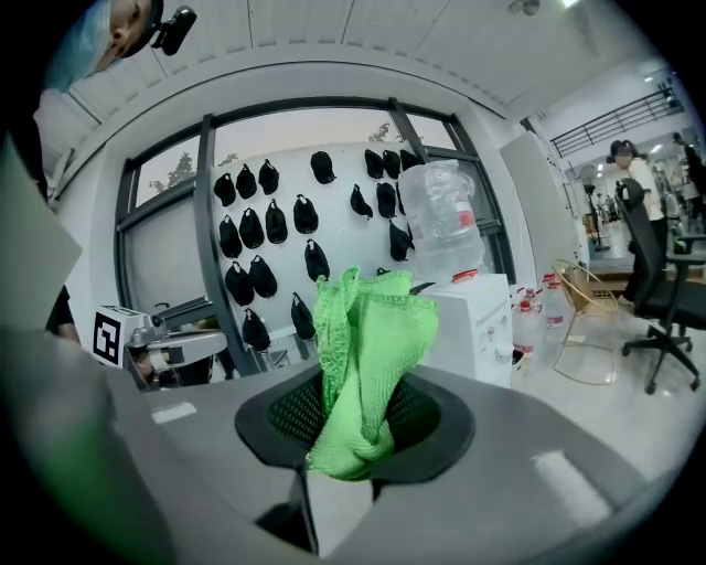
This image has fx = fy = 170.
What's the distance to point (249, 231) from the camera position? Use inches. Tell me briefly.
35.6 inches or so.

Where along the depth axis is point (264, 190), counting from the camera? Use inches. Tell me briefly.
About 38.3 inches.

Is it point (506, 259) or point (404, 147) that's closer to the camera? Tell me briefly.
The nearer one is point (404, 147).

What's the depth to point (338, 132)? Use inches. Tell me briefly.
Estimated at 45.3 inches.

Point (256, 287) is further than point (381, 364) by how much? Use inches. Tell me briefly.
My estimate is 34.0 inches.

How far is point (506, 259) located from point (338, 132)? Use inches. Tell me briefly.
Around 83.5 inches, point to point.

